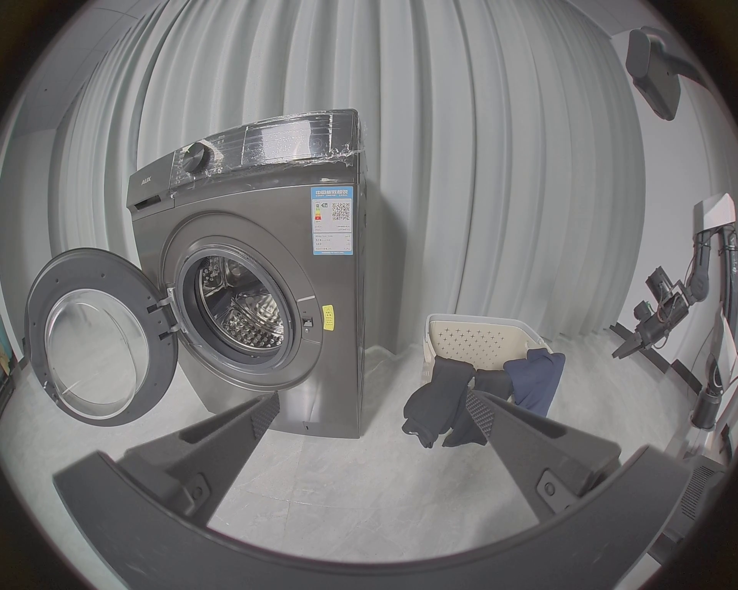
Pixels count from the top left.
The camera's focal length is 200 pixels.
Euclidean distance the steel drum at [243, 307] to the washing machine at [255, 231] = 512 millimeters.
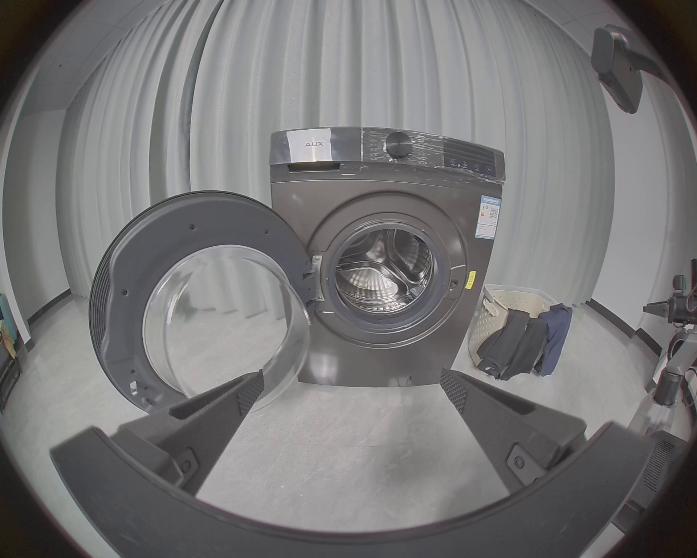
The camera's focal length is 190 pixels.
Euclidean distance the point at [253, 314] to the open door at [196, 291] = 120 millimeters.
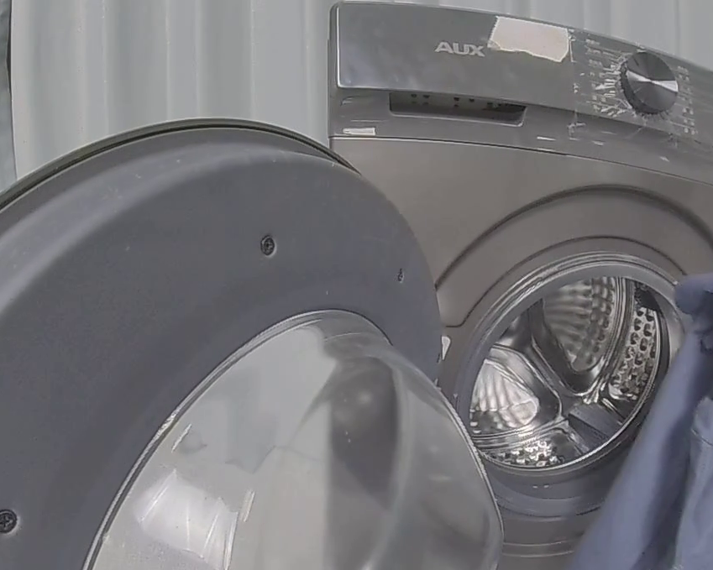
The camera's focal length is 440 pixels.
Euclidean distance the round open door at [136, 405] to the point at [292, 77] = 846 millimeters.
